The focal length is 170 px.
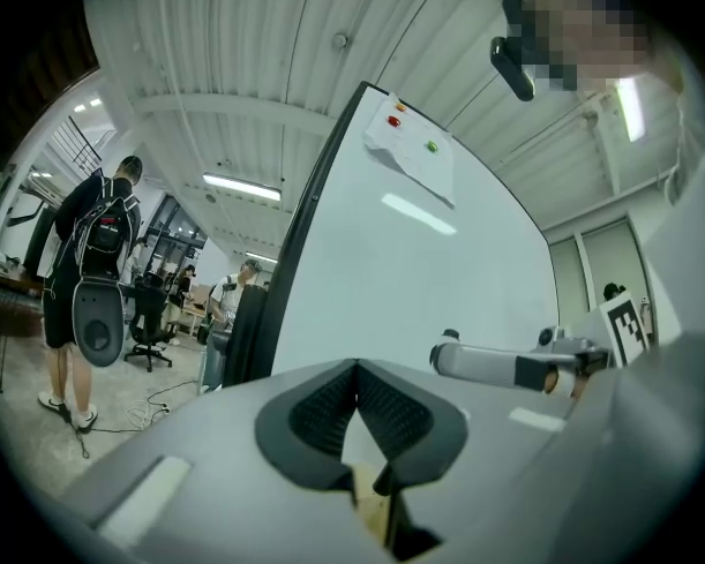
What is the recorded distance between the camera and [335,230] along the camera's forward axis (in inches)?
7.17

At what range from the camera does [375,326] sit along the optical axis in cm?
17.8

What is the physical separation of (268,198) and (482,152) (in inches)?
110.80

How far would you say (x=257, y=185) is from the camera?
1788 mm

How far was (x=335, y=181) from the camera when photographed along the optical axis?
19.3 cm

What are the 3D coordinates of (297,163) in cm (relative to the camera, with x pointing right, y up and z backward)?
(-65.3, 137.7, -174.0)

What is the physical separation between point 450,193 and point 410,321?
25.5 centimetres

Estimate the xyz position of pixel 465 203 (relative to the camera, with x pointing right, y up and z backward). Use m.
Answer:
(0.227, 0.158, -0.293)

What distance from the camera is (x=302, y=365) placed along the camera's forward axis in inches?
5.78

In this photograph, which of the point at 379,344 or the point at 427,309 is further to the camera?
the point at 427,309

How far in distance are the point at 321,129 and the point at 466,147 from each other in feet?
4.355

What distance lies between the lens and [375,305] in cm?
18.3

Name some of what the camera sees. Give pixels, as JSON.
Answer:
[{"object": "person", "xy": [76, 210]}]

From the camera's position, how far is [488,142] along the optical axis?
102.7 centimetres

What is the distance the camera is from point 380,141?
23.5cm

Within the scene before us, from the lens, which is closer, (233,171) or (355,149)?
(355,149)

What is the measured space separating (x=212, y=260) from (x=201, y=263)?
34.0 centimetres

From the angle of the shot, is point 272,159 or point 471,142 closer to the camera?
point 471,142
